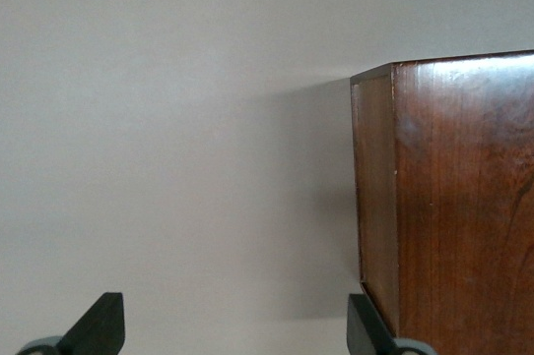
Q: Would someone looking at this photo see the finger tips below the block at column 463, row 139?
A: Yes.
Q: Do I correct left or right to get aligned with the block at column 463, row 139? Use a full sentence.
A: Compared with the jaws, the block is off to the right.
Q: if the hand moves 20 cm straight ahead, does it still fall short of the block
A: Yes
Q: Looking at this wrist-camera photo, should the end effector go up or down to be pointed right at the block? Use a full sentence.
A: To point straight at the block, the robot's hand shifts in its camera picture up.
